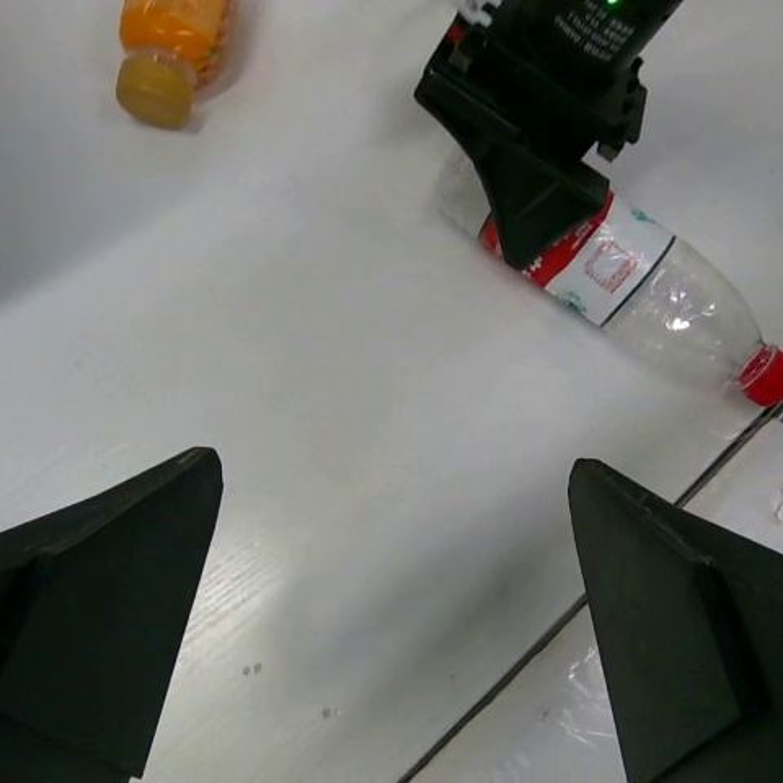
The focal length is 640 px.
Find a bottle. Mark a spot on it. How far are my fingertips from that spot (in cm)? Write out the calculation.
Where the fingertips would meet: at (391, 469), depth ≈ 14.9 cm
Bottle: at (173, 39), depth ≈ 35.2 cm
Ahead = object depth - fingertip depth = 35.2 - 14.9 = 20.3 cm
Right of the fingertips ≈ -12.9 cm
Down from the fingertips ≈ -21.5 cm
Distance = √(ahead² + right² + down²) = √(20.3² + (-12.9)² + (-21.5)²) = 32.3 cm
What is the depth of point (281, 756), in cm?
29.0
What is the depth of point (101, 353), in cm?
33.4
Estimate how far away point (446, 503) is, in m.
0.339
